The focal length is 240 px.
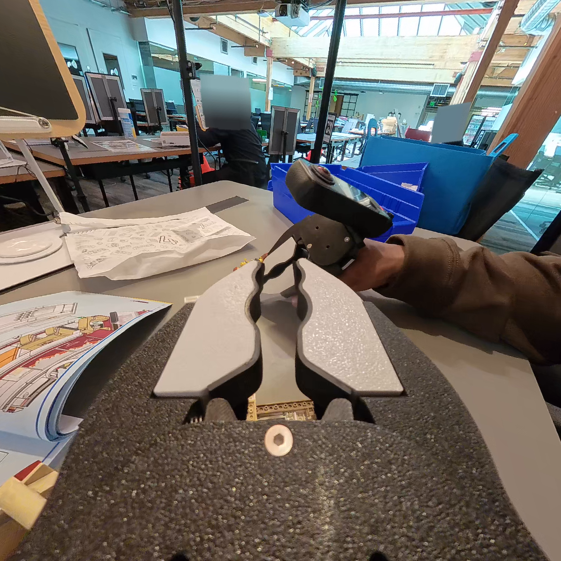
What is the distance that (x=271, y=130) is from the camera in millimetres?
1738

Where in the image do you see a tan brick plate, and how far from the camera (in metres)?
(282,408), 0.193 metres

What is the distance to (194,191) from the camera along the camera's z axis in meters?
0.668

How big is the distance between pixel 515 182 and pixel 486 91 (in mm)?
6520

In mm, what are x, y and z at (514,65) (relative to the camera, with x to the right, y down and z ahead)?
(4460, -4104, 4482)

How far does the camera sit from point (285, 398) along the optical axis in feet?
0.687

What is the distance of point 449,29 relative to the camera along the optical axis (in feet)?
15.589

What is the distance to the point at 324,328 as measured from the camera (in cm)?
8.2

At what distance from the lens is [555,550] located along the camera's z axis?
14.7 centimetres

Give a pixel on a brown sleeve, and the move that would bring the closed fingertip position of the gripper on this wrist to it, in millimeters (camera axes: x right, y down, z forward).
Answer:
[444,282], offset (190, 12, 127)

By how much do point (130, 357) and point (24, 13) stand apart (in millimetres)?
486

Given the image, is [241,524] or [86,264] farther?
[86,264]

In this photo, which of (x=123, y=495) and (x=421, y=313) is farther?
(x=421, y=313)

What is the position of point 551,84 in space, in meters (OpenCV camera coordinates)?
(1.231, -0.892, 1.070)

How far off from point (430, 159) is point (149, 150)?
5.774 ft

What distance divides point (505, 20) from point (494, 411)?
255.84 inches

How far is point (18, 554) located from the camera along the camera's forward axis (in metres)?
0.039

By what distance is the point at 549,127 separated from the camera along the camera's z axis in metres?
1.135

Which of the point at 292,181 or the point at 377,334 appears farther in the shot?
the point at 292,181
